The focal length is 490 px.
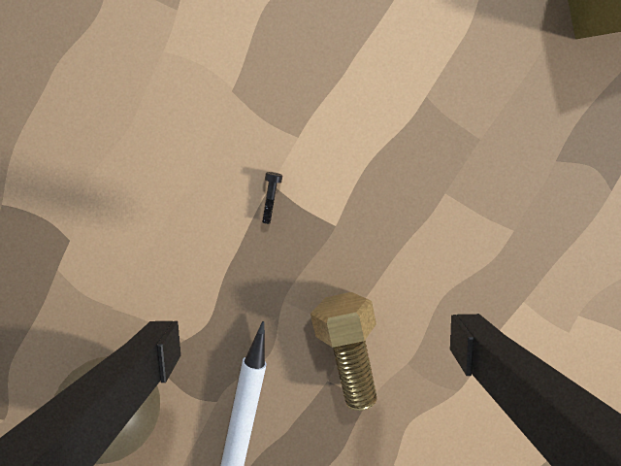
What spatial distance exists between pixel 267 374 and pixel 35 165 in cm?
14.5

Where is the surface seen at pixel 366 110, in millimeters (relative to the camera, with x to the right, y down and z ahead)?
(24, -53, 210)

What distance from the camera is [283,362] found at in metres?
0.245

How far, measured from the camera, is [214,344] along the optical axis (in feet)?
0.791

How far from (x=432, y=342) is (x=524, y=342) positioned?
0.046m

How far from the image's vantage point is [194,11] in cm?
19.7

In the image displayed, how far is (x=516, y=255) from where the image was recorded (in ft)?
0.755

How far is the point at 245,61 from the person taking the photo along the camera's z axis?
203 millimetres

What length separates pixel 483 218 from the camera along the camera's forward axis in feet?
0.737

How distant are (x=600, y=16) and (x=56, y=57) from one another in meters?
0.215

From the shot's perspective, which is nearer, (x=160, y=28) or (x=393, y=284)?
(x=160, y=28)

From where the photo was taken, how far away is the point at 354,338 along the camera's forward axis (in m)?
0.213

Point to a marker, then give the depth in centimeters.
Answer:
[245, 402], 23.7 centimeters

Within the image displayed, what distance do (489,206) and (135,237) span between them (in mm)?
164

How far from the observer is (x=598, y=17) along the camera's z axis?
183mm

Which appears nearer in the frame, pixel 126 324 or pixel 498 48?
pixel 498 48

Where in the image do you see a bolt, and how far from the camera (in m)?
[347, 335], 0.213 m

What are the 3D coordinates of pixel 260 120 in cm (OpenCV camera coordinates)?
(-2.2, -4.8, 21.0)
